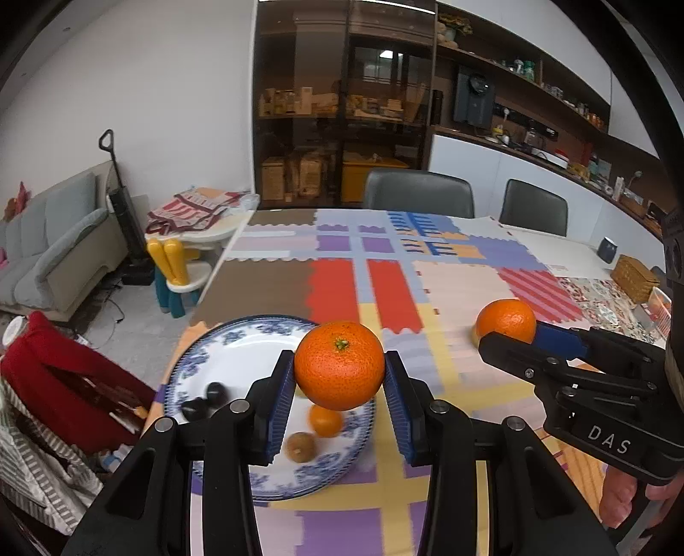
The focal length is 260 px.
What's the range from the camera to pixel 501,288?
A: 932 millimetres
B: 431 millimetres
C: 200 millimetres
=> B
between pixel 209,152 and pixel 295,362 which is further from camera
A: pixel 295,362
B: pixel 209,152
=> B
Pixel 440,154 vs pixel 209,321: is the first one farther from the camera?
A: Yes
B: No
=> A
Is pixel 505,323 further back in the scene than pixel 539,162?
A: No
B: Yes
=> A
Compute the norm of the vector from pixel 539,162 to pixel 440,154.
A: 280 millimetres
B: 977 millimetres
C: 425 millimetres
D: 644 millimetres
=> D
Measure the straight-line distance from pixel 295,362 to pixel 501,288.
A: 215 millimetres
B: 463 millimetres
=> B
